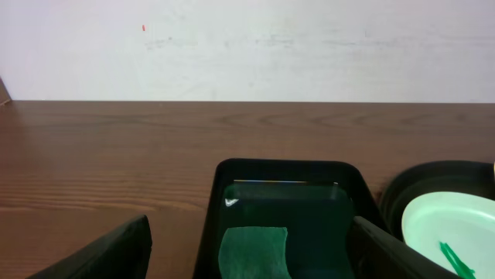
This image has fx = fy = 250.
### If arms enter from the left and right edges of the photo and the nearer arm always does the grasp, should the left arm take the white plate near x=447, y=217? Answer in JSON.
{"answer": "no"}

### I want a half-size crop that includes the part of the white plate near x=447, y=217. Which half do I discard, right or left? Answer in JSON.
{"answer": "left"}

